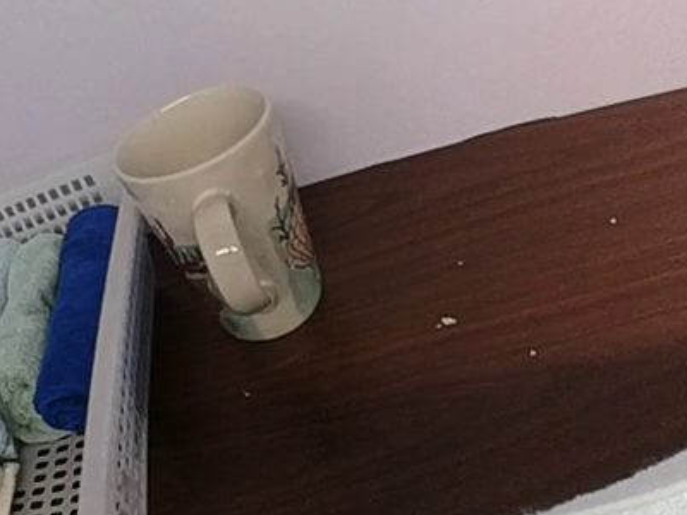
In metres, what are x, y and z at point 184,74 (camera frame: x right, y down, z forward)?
(-0.115, -0.132, 0.394)

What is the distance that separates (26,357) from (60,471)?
7.5 cm

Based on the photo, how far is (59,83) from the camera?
1.244 ft

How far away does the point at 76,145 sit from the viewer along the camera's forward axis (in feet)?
1.359

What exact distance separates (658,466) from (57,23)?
456 millimetres

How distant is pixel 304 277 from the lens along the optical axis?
1.147 feet

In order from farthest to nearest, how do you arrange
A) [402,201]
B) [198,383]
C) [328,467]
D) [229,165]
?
[402,201] → [198,383] → [328,467] → [229,165]

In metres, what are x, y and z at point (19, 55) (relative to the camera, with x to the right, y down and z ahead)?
(-0.235, -0.146, 0.358)

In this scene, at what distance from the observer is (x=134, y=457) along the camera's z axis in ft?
0.904

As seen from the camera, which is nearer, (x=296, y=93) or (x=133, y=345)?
(x=133, y=345)

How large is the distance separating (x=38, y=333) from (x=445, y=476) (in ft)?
0.815

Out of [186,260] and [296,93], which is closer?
[186,260]

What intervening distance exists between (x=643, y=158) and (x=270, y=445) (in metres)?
0.338

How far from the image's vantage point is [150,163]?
0.315 meters

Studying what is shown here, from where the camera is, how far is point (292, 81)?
0.412m

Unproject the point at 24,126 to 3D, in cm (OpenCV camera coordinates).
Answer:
(-24.7, -10.2, 39.5)

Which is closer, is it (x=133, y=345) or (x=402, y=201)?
(x=133, y=345)

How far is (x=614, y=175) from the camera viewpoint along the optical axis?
0.395 m

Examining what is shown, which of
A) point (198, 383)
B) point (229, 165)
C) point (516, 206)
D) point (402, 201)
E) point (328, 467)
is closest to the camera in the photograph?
point (229, 165)

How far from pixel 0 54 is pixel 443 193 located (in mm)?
346

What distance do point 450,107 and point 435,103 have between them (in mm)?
13

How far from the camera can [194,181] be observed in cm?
26.3

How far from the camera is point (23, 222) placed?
0.391 meters
